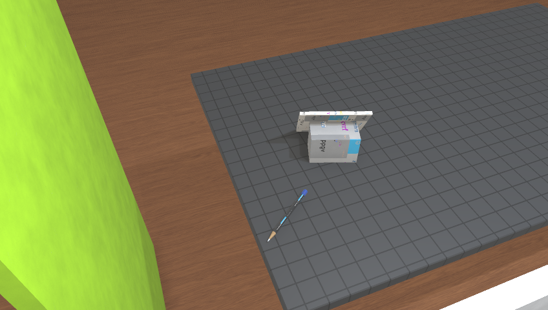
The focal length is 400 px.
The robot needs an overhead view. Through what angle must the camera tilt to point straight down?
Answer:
45°
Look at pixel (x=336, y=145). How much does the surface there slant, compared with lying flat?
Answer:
90°
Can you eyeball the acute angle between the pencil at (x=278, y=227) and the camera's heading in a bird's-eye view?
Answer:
33°
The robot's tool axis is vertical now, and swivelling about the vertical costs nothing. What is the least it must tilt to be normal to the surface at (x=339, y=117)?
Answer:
60°
